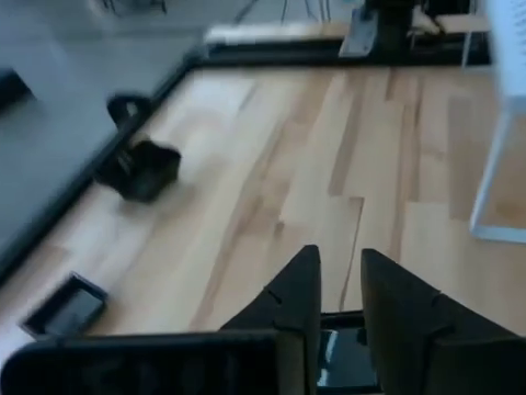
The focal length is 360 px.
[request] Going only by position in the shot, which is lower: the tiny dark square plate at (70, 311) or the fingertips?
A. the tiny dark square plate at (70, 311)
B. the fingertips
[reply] A
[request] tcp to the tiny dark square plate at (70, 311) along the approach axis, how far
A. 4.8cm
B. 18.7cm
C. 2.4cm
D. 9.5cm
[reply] B
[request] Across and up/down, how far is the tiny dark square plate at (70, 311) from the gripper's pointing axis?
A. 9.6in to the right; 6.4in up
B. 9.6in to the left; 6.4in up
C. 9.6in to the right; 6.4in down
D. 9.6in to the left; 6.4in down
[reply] D
